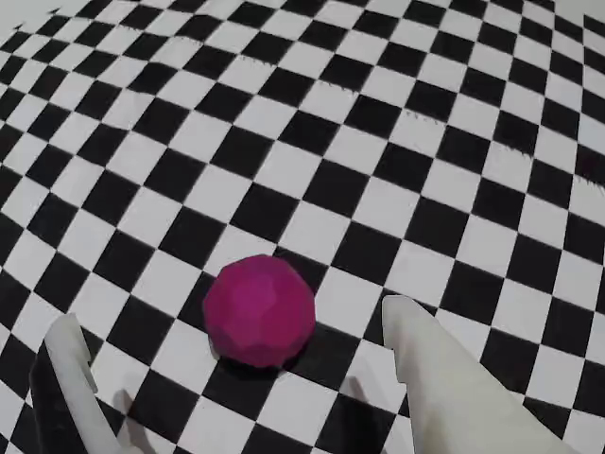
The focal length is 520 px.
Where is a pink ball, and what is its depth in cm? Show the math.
Pixel: (259, 306)
Edges: (214, 284), (306, 340)
Span in the image = sqrt((306 - 214)^2 + (340 - 284)^2) = 108 px
Physical span: about 3.1 cm
Depth = focal length * physical span / span in the image = 520 * 3.1 / 108 = 14.9 cm
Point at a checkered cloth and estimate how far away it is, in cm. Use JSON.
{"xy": [406, 147], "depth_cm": 20.4}
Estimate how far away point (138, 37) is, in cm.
23.0
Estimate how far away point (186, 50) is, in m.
0.225
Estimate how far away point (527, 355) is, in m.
0.165
